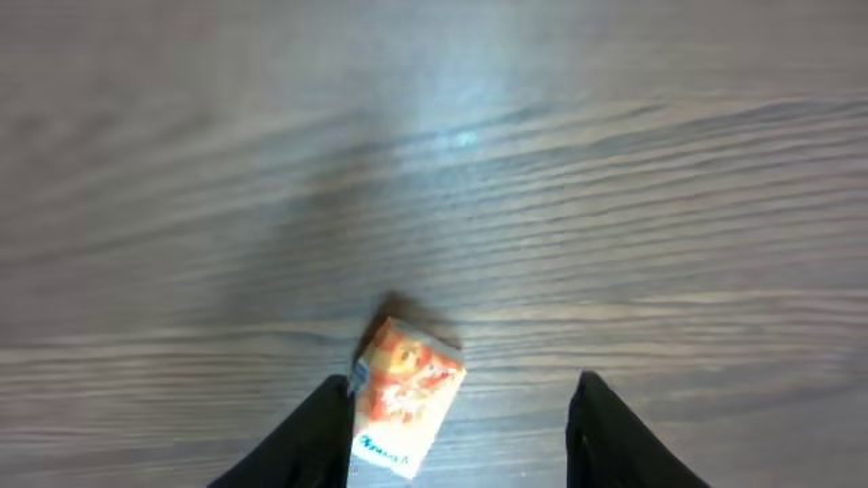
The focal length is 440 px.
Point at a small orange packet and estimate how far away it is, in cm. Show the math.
Pixel: (408, 370)
Edges: (352, 376), (442, 419)
Apparent span = sqrt((442 - 352)**2 + (419 - 376)**2) = 100 px
Real span ~ 5.7 cm
Distance = focal length * real span / apparent span = 440 * 5.7 / 100 = 25.1 cm
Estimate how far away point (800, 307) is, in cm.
29.5
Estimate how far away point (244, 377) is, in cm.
26.0
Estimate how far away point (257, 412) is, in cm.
26.4
